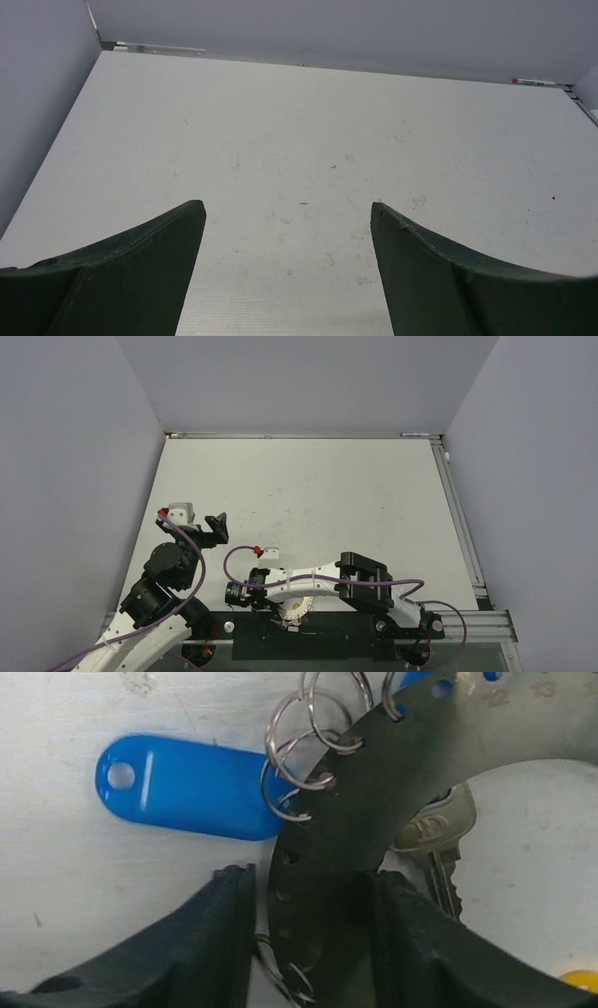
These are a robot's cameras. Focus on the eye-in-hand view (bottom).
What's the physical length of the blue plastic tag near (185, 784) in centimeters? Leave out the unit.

4.1

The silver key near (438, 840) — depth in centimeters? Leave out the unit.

14.4

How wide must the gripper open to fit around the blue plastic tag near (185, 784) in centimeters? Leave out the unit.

2.2

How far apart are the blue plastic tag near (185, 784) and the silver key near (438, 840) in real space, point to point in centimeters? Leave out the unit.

6.4

